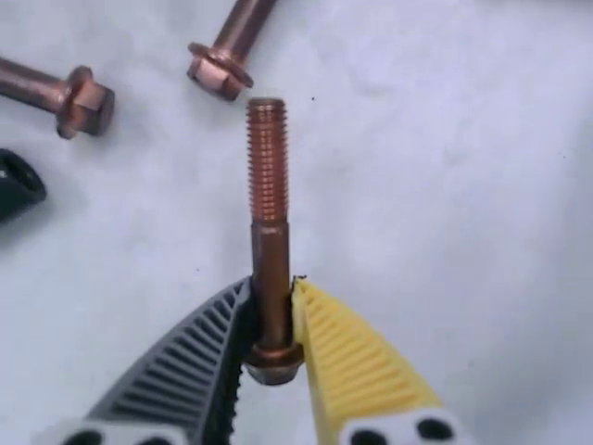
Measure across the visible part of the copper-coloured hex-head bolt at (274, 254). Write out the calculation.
True size ≈ 8.0 cm
Opposite edges: (274, 99), (274, 384)
Apparent size = 384 − 99 = 285 px
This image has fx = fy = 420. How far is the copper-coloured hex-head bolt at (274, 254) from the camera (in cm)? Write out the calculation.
Distance from the camera = focal length × true size ÷ apparent size = 420 × 8.0 ÷ 285 = 11.8 cm
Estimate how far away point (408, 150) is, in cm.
15.9
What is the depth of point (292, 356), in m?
0.122
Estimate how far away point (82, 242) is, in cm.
14.8
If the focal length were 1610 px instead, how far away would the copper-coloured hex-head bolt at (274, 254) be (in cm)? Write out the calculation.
Distance from the camera = focal length × true size ÷ apparent size = 1610 × 8.0 ÷ 285 = 45.2 cm
